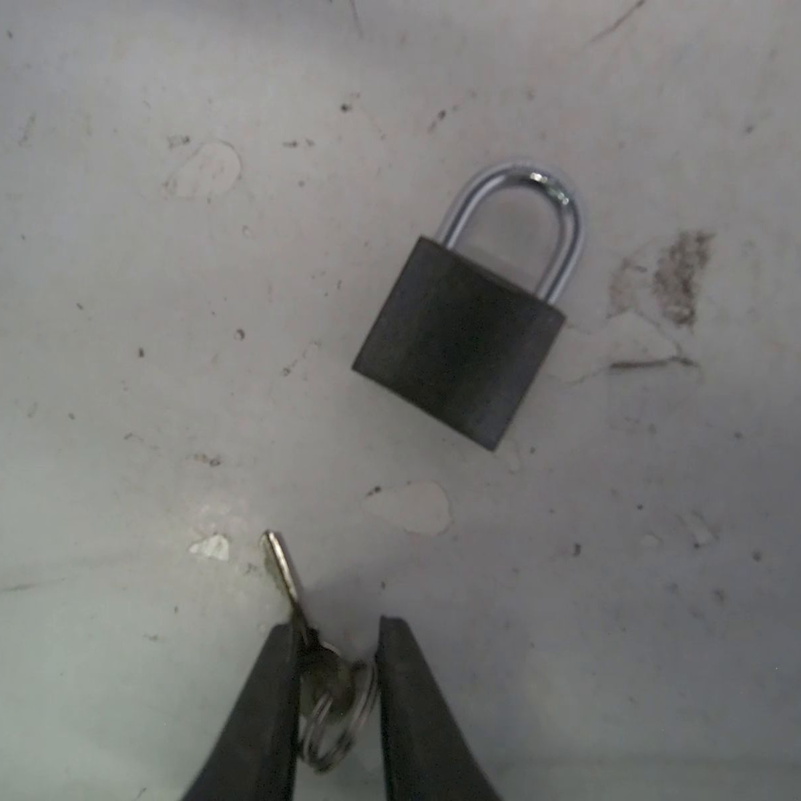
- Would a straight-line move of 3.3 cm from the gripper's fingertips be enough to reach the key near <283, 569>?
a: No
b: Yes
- b
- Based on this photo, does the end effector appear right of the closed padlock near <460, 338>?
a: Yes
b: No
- b
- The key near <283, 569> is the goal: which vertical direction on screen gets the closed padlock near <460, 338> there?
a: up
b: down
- b
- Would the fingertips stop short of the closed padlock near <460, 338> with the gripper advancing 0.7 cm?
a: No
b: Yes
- b
